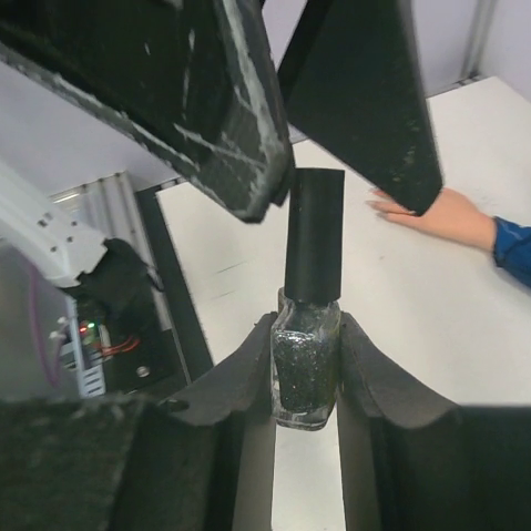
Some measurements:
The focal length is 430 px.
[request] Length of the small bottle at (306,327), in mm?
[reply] I'd say 66 millimetres.
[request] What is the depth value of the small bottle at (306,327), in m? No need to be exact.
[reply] Roughly 0.11 metres.
